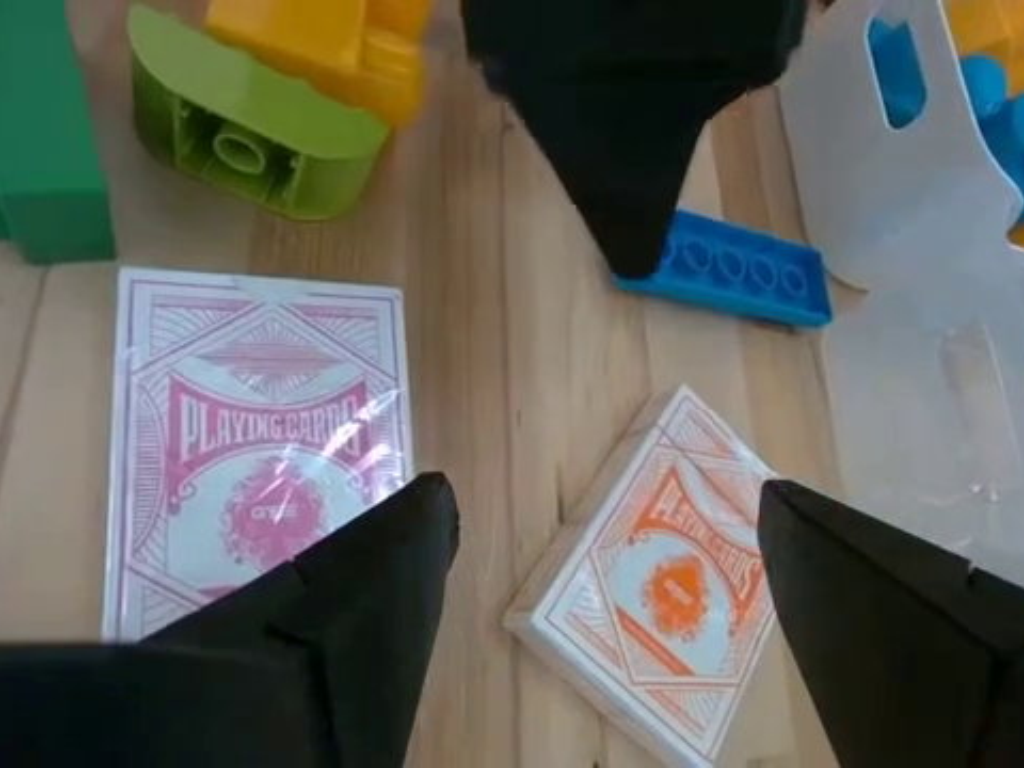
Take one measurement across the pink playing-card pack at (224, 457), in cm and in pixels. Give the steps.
True size ≈ 6.4 cm
Edges: (109, 453), (409, 465)
Size in the image = √((409 − 109)² + (465 − 453)²) = 300 px
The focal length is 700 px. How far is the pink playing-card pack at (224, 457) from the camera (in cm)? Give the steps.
Depth = focal length × true size ÷ size in the image = 700 × 6.4 ÷ 300 = 14.9 cm
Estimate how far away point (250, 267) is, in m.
0.188
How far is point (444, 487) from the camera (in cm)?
10.3
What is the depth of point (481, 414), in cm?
20.6
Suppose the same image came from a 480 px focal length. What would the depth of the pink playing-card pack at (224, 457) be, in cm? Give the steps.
Depth = focal length × true size ÷ size in the image = 480 × 6.4 ÷ 300 = 10.2 cm
